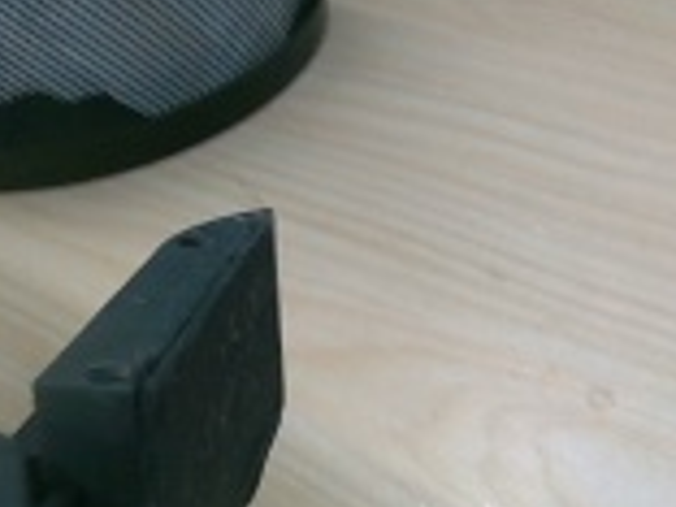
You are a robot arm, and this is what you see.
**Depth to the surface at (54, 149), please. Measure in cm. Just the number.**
32.6

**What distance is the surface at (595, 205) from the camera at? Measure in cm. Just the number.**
28.1

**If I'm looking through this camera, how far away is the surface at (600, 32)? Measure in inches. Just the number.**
13.9

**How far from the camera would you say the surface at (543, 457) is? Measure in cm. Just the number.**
22.1

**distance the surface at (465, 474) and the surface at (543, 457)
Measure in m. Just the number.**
0.019

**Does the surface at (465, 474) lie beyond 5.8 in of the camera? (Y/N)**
Y

